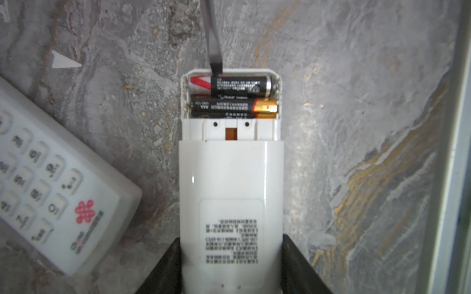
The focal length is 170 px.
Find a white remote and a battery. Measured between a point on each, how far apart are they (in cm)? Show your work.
White remote: pixel (69, 201), depth: about 7.9 cm
Battery: pixel (221, 87), depth: about 8.3 cm
Offset in the image plane: about 8.9 cm
Depth offset = 8.3 - 7.9 = 0.4 cm
Total distance = sqrt(offset in the image plane^2 + depth offset^2) = sqrt(8.9^2 + 0.4^2) = 8.9 cm
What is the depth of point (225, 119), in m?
0.083
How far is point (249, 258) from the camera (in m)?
0.082
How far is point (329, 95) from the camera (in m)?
0.093
